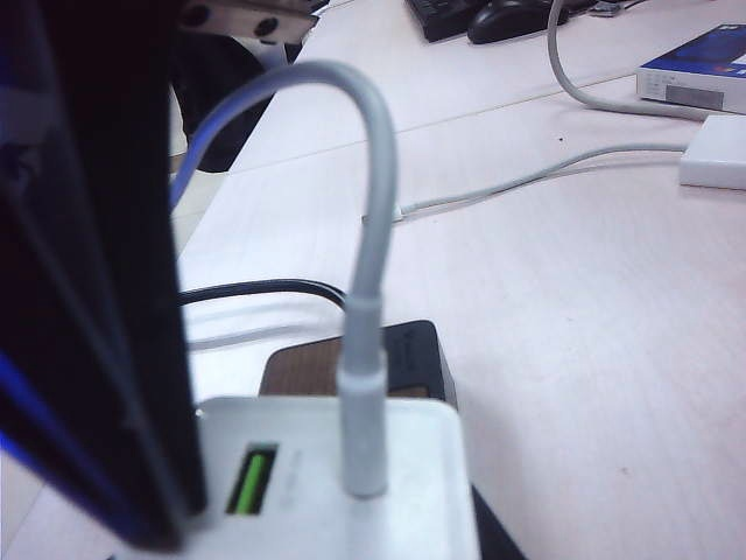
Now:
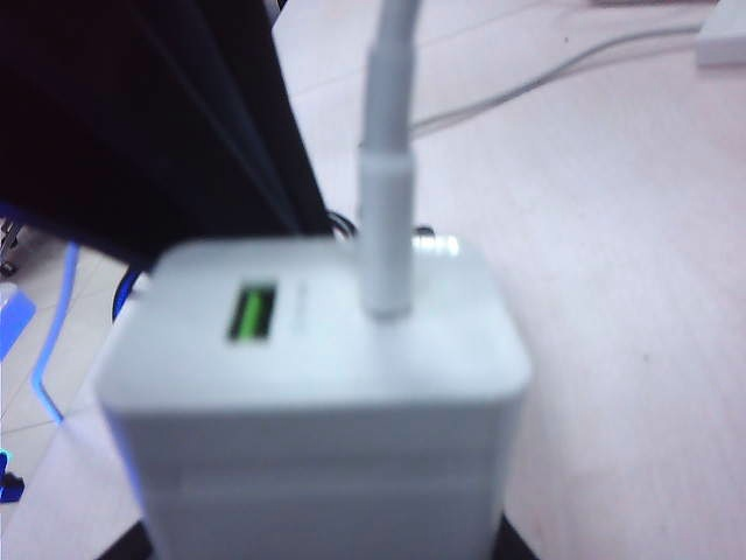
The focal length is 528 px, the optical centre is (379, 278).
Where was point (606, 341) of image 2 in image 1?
[588, 449]
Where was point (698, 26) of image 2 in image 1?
[683, 147]
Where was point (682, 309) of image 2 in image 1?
[657, 425]
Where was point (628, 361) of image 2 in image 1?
[607, 471]
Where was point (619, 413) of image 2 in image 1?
[597, 524]
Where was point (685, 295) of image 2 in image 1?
[661, 411]
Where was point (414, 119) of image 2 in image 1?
[415, 199]
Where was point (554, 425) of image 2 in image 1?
[536, 530]
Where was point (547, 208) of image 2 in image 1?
[537, 306]
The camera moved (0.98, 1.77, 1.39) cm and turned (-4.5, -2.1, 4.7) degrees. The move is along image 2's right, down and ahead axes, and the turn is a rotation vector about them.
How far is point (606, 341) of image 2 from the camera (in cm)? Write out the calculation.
Same point in image 1: (588, 449)
Lens distortion: small
Without the rotation = (588, 449) rotated by (4.5, 2.1, -4.7) degrees = (618, 388)
Disparity in y = 388 - 341 = 47 px
Pixels from centre = 388 - 278 = 110 px
Depth = (focal length * move down - pixels from centre * move ahead) / disparity = (528 * 1.77 - 110 * 1.39) / 47 = (934.56 - 152.9) / 47 = 781.66 / 47 = 16.6 cm
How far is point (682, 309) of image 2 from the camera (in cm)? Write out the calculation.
Same point in image 1: (657, 425)
Lens distortion: small
Without the rotation = (657, 425) rotated by (4.5, 2.1, -4.7) degrees = (687, 360)
Disparity in y = 360 - 309 = 51 px
Pixels from centre = 360 - 278 = 82 px
Depth = (focal length * move down - pixels from centre * move ahead) / disparity = (528 * 1.77 - 82 * 1.39) / 51 = (934.56 - 113.98) / 51 = 820.58 / 51 = 16.1 cm
